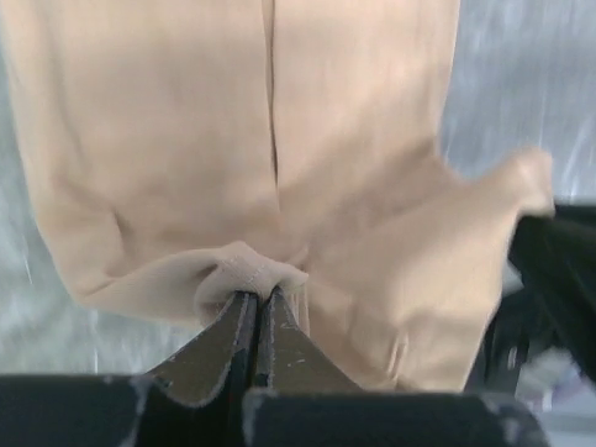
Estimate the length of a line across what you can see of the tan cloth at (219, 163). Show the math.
Physical size ≈ 20.3 cm
Opposite edges: (24, 163), (548, 163)
Apparent size = 548 - 24 = 524 px
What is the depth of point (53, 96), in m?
0.18
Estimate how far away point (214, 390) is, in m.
0.07
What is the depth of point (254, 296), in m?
0.13
